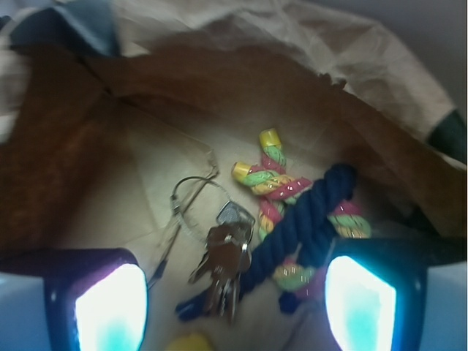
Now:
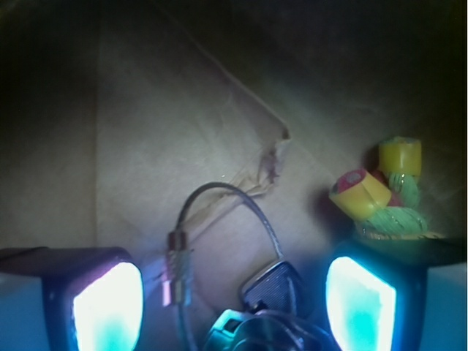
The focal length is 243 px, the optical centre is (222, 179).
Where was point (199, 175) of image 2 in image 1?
[185, 177]
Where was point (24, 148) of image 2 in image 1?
[113, 189]
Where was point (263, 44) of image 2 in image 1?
[194, 111]
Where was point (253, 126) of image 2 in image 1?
[201, 148]
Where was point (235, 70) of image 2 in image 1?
[186, 127]
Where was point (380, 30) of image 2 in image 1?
[234, 90]
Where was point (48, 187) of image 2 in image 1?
[128, 201]
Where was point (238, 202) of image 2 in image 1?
[204, 183]
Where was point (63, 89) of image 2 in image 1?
[120, 161]
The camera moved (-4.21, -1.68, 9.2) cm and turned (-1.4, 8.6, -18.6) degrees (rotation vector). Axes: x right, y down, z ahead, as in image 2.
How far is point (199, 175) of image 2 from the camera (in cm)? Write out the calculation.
In image 1: (185, 177)
Lens distortion: small
Without the rotation = (185, 177) rotated by (1.4, -8.6, 18.6) degrees = (151, 153)
Disparity in x = 151 - 199 = -48 px
Pixels from centre = 151 - 222 = -71 px
Depth = (focal length * move right - pixels from centre * move ahead) / disparity = (243 * (-4.21) - (-71) * 9.2) / (-48) = (-1023.03 - (-653.2)) / (-48) = -369.83 / (-48) = 7.7 cm
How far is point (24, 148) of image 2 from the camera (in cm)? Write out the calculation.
In image 1: (113, 189)
Lens distortion: too large to triangulate
Depth by eye ≈ 6.7 cm
